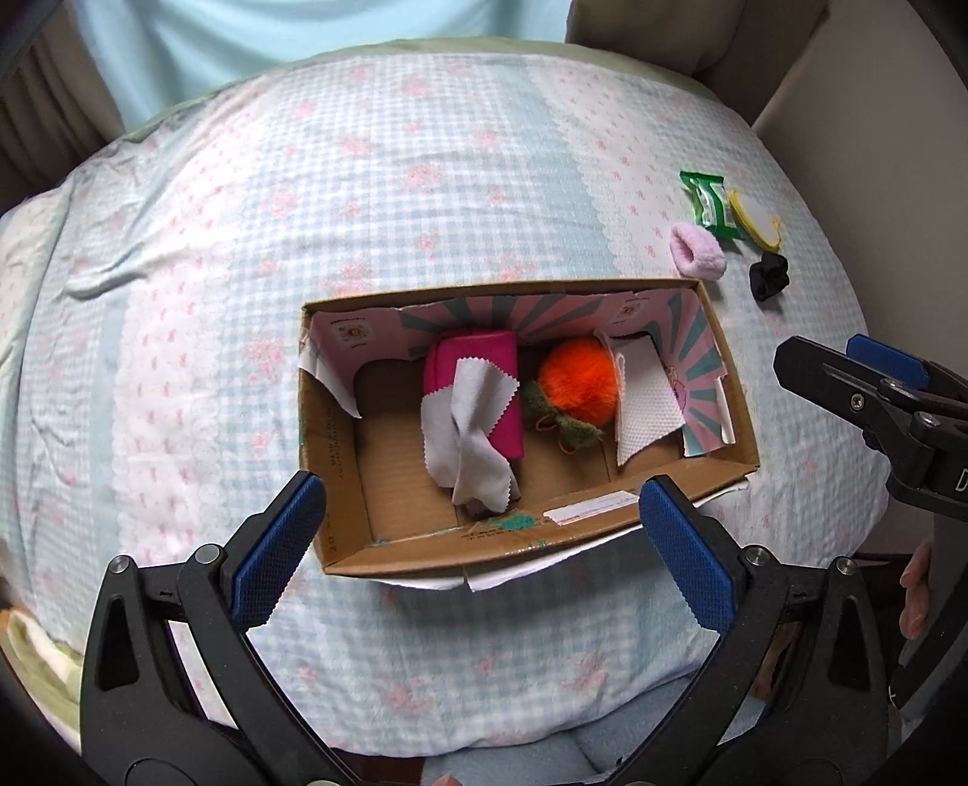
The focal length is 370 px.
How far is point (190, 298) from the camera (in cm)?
32.3
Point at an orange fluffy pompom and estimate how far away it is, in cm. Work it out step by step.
Position in the image: (576, 378)
Edges: (547, 356), (618, 399)
Size in the image = √((618 - 547)² + (399 - 356)²) = 83 px
True size ≈ 6.6 cm
Depth = focal length · true size / size in the image = 370 · 6.6 / 83 = 29.4 cm
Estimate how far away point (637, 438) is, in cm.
32.7
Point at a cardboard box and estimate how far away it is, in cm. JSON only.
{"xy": [391, 519], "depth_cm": 28.2}
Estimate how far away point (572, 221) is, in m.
0.40
